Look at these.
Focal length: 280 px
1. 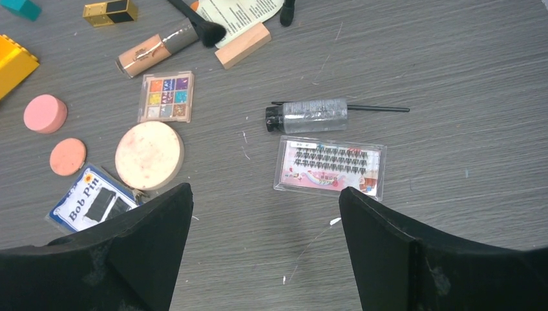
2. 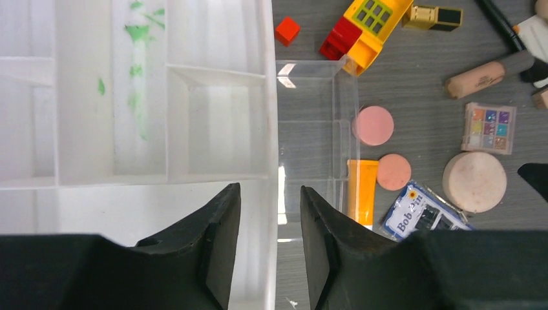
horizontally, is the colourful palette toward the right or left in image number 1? left
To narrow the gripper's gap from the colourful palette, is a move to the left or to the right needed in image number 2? right
